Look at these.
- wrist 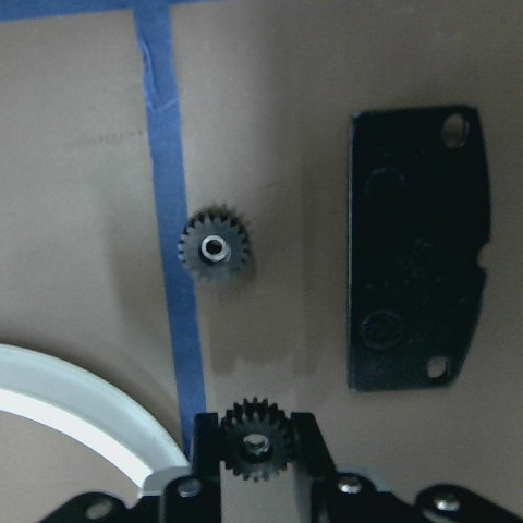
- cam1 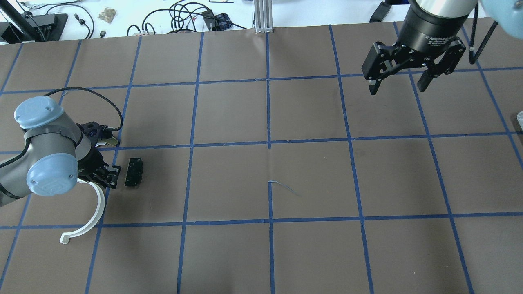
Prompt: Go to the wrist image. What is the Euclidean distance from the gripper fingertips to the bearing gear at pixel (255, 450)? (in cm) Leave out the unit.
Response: 1.6

